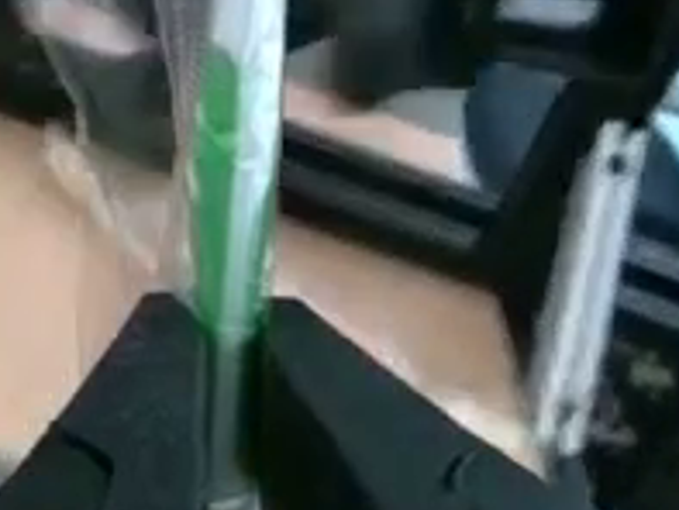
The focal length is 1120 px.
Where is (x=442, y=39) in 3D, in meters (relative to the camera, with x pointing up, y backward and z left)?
(0.039, -0.203, -0.018)

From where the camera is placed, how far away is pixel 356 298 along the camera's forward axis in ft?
1.737

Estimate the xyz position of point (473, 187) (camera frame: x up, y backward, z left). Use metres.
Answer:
(0.038, -0.631, -0.070)

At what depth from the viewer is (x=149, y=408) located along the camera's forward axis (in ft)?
0.264

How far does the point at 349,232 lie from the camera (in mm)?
570

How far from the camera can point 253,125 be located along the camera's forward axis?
10.1 cm

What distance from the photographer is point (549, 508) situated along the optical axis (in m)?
0.072

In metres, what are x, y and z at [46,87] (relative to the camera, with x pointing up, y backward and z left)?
(0.082, -0.531, 0.144)

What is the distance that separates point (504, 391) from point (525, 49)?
1.048 ft

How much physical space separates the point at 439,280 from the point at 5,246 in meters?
0.225

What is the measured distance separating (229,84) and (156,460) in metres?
0.040

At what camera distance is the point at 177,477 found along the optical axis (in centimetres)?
7.1

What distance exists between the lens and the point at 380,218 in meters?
0.572

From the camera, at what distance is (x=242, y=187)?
0.329ft

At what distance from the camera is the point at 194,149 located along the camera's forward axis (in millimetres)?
101
